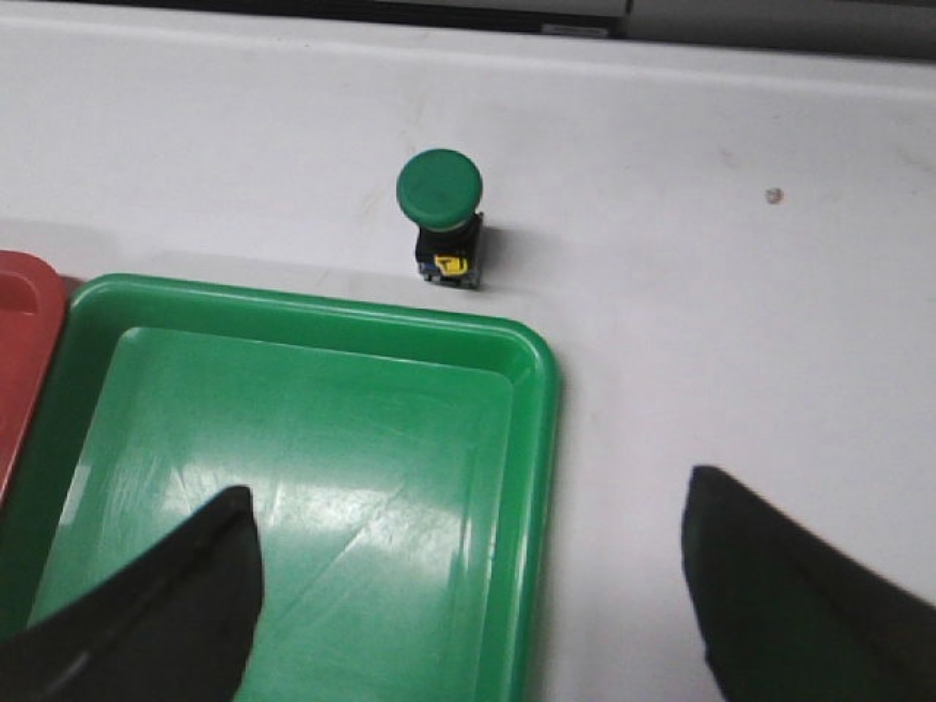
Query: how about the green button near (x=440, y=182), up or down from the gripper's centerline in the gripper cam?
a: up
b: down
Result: a
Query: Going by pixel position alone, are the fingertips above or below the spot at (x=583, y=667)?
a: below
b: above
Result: b
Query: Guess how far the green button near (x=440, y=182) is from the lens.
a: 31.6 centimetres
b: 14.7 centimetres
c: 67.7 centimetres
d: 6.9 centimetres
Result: a
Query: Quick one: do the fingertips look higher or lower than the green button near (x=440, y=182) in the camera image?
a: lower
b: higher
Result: a
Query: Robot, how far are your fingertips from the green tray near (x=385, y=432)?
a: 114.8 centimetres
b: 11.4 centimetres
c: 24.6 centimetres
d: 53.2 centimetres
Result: c
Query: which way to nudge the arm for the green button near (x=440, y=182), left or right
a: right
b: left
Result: b
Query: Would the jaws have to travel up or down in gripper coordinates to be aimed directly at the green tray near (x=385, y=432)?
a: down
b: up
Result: a
